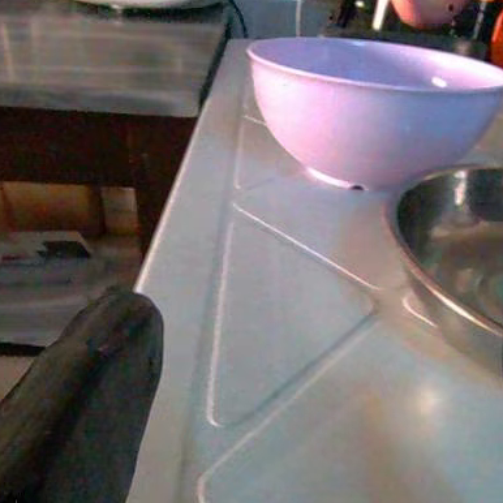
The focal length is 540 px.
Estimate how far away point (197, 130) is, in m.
0.353
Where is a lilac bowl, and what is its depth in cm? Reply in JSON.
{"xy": [375, 115], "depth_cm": 23.4}
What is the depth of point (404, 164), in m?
0.255
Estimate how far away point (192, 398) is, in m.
0.153
